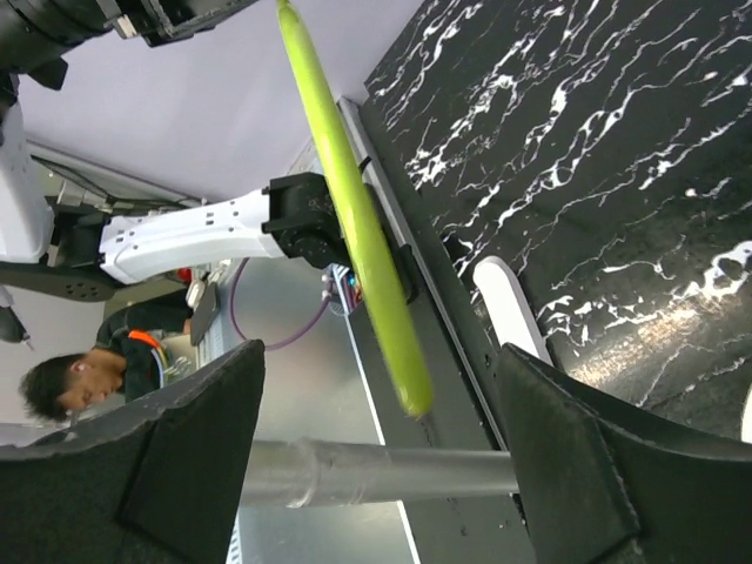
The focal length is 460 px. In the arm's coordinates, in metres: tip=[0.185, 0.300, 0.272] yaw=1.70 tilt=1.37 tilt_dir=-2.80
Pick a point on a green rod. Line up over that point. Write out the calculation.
Green rod: at (341, 158)
Going straight down, the gripper lands at: (653, 416)
Gap right in the picture ≈ 0.002 m
Gap up in the picture ≈ 0.065 m
Picture right, in the arm's axes = (cos(yaw), sin(yaw)) = (cos(1.70), sin(1.70)) = (-0.129, 0.992)
Picture up, in the arm's axes = (-sin(yaw), cos(yaw)) = (-0.992, -0.129)
Move = gap right · picture right + gap up · picture up = 0.002 · (-0.129, 0.992) + 0.065 · (-0.992, -0.129) = (-0.065, -0.006) m
Target = tip + move = (0.185, 0.300) + (-0.065, -0.006) = (0.120, 0.294) m
Length of the move = √((-0.065)² + (-0.006)²) = 0.065 m
Lined up before the move (within 0.02 m)? 0.065 ≥ 0.02, so no
